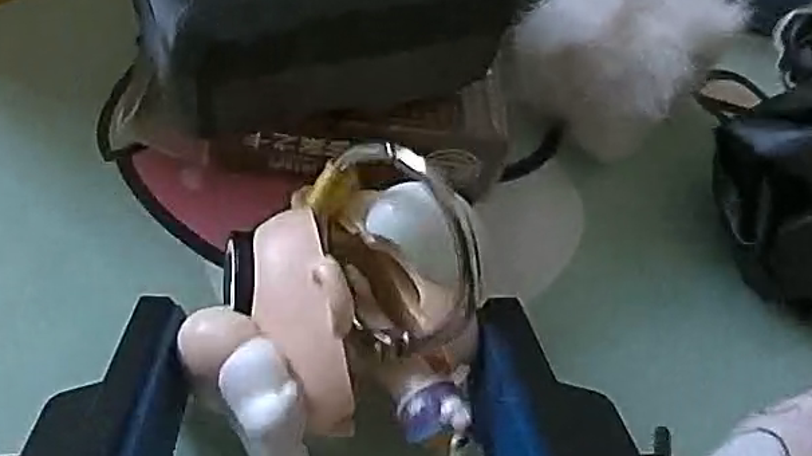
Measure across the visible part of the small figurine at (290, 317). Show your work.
Physical span: about 4.0 cm
Edges: (183, 328), (479, 299)
Span in the image = sqrt((479 - 183)^2 + (328 - 299)^2) = 297 px
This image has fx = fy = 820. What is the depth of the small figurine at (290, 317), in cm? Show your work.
Depth = focal length * physical span / span in the image = 820 * 4.0 / 297 = 11.0 cm
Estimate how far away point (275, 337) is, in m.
0.103
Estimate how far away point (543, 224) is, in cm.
15.8
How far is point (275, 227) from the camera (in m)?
0.114
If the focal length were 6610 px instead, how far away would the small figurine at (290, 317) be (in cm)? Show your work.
Depth = focal length * physical span / span in the image = 6610 * 4.0 / 297 = 89.0 cm
